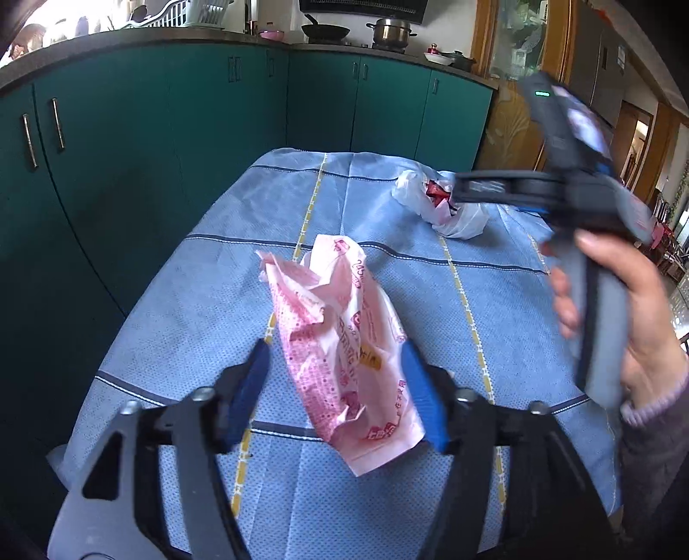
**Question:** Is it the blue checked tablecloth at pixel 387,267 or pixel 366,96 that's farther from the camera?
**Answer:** Pixel 366,96, I'd say.

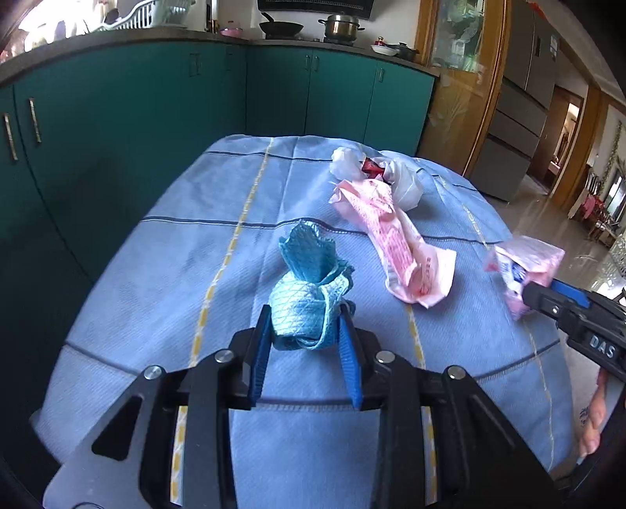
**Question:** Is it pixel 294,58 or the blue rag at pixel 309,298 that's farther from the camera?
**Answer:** Pixel 294,58, I'd say.

